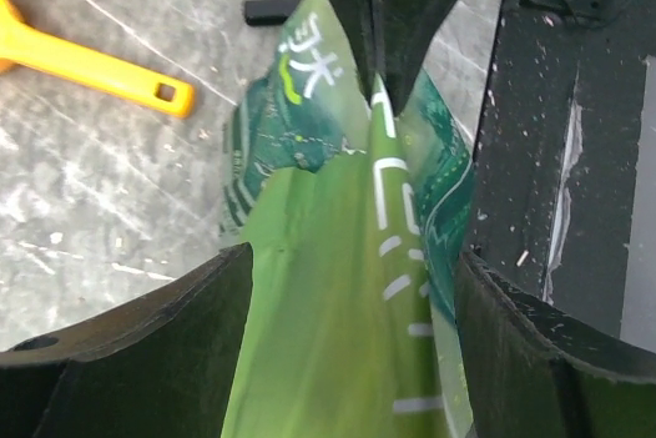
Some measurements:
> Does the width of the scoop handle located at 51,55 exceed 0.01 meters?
Yes.
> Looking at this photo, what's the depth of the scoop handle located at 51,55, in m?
0.301 meters.
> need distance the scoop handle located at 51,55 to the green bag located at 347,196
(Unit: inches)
9.5 inches.
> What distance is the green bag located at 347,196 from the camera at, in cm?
18.5 centimeters.
